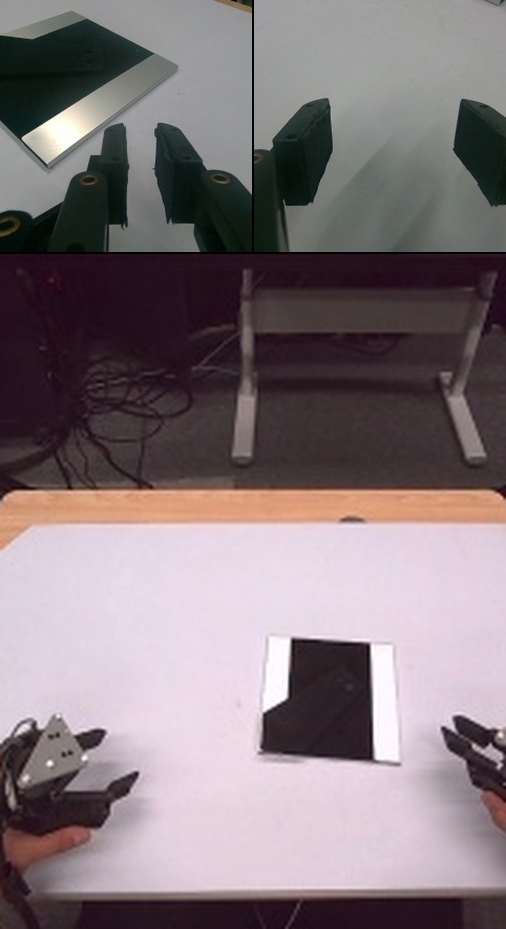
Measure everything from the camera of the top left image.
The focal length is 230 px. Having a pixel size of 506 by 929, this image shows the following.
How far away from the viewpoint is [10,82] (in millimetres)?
185

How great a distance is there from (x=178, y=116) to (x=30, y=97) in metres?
0.120

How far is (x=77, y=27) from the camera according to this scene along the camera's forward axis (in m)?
0.261

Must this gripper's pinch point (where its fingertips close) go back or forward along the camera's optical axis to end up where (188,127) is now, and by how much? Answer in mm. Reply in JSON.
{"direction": "forward", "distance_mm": 71}

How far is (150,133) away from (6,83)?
0.123 meters

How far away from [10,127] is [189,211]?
13.5cm

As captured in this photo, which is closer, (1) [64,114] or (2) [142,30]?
(1) [64,114]

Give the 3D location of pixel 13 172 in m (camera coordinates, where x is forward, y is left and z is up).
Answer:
(0.141, 0.071, -0.029)

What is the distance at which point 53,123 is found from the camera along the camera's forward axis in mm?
166

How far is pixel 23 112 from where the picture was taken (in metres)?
0.168

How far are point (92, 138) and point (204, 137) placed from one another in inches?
3.39

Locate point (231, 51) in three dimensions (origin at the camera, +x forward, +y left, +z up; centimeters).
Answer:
(27.3, -12.6, 9.0)

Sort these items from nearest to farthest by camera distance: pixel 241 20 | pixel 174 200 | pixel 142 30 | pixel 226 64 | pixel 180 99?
pixel 174 200 → pixel 180 99 → pixel 226 64 → pixel 142 30 → pixel 241 20

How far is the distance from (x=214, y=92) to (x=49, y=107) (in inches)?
5.90

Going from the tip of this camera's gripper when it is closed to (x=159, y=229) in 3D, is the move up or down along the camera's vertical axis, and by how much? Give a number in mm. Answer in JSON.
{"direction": "down", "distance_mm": 53}

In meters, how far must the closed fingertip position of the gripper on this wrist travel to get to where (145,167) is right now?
0.048

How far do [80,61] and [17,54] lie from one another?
0.056 m

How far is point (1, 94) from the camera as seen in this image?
0.175m

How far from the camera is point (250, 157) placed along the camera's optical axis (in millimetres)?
172

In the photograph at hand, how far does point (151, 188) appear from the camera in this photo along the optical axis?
14.6cm

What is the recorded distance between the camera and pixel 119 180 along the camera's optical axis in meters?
0.072

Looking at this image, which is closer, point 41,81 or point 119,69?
point 41,81

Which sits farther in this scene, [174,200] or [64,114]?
[64,114]

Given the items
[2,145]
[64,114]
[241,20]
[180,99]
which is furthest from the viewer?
[241,20]

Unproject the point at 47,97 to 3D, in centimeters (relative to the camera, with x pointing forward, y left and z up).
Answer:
(18.1, 6.2, 2.3)

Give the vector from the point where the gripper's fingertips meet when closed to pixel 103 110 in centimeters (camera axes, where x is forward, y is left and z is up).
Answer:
(6.9, 2.4, 1.9)

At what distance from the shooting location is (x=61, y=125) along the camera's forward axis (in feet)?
0.544
